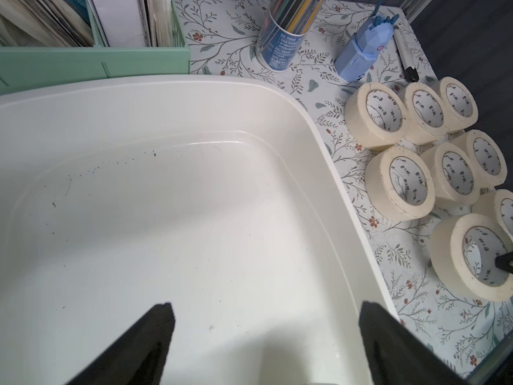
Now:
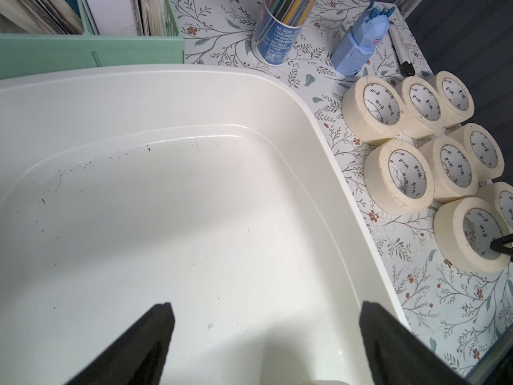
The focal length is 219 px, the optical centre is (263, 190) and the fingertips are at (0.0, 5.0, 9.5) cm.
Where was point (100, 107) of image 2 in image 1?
[109, 116]
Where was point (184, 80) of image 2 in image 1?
[188, 90]
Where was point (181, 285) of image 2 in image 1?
[183, 286]
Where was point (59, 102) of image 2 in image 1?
[70, 112]
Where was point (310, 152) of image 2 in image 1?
[311, 160]
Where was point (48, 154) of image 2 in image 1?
[59, 159]
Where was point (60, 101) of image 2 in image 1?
[71, 111]
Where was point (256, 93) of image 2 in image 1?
[258, 101]
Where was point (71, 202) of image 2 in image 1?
[80, 205]
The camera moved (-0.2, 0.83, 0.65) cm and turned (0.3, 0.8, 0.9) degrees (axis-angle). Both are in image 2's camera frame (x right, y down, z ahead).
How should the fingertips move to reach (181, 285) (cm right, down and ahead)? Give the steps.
In image 1: (183, 286)
Lens distortion: small
With the camera's turn undone = (183, 286) rotated by (-0.3, -0.8, -0.9) degrees = (181, 289)
Disparity in y = 289 - 285 = 4 px, too small to triangulate
Depth ~ 23.5 cm
Right of the camera ~ -8.8 cm
Down from the camera ~ 9.5 cm
From the fingertips = (right, down, depth) - fingertips = (-8.8, 9.5, 23.5) - (0.0, 5.0, 9.5) = (-8.8, 4.5, 14.0) cm
Between the fingers? no
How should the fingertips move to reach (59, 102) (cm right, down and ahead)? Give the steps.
In image 1: (70, 112)
Lens distortion: small
With the camera's turn undone = (70, 112) rotated by (-0.3, -0.8, -0.9) degrees = (64, 115)
Disparity in y = 115 - 102 = 13 px
Pixels from centre = 115 - 190 = -75 px
Depth = (focal length * move down - pixels from centre * move ahead) / disparity = (219 * 0.83 - (-75) * 0.65) / 13 = (181.77 - (-48.75)) / 13 = 230.52 / 13 = 17.7 cm
Right of the camera ~ -16.5 cm
Down from the camera ~ -6.7 cm
From the fingertips = (right, down, depth) - fingertips = (-16.5, -6.7, 17.7) - (0.0, 5.0, 9.5) = (-16.5, -11.7, 8.2) cm
Between the fingers? no
